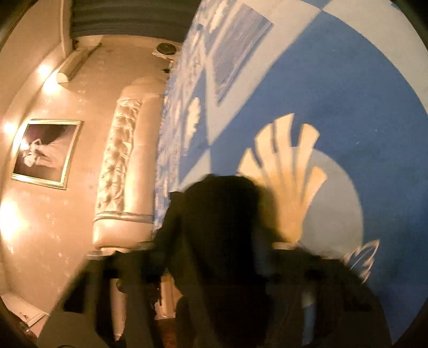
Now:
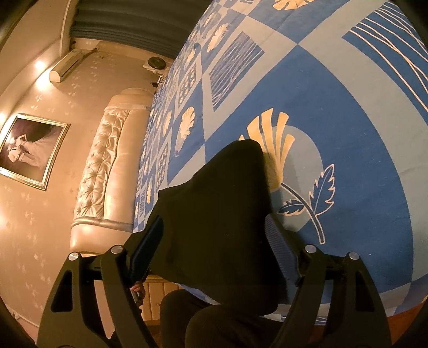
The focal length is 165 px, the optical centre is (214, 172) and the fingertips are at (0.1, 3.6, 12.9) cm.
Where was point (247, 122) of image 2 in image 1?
[256, 130]
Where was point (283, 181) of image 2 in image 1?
[302, 238]
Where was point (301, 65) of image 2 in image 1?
[333, 43]
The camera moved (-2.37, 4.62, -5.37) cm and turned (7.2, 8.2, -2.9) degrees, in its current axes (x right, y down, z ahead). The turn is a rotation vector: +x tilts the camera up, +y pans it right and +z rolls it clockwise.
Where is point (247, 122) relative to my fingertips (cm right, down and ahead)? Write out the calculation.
Match in image 1: (256, 130)
Lens distortion: small
With the camera's turn undone = (256, 130) rotated by (-7.2, -8.2, 2.9) degrees = (232, 154)
Shift in y = 154 - 122 = 32 px
Pixels from centre = 154 - 172 = -18 px
Depth = (focal length * move down - pixels from centre * move ahead) / shift = (165 * 4.62 - (-18) * (-5.37)) / 32 = (762.3 - 96.66) / 32 = 665.64 / 32 = 20.8 cm
Right of the camera ~ 4.4 cm
Down from the camera ~ -6.7 cm
Offset = (right, down, depth) - fingertips = (4.4, -6.7, 20.8) - (0.1, 3.6, 12.9) = (4.3, -10.3, 7.9) cm
Between the fingers? no
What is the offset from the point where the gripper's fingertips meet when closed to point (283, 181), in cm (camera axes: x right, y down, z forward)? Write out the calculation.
Match in image 1: (302, 238)
Lens distortion: too large to triangulate
Estimated depth ~ 14.0 cm
Right of the camera ~ 6.2 cm
Down from the camera ~ 0.7 cm
Offset = (right, down, depth) - fingertips = (6.2, 0.7, 14.0) - (0.1, 3.6, 12.9) = (6.1, -2.9, 1.1) cm
Between the fingers? no
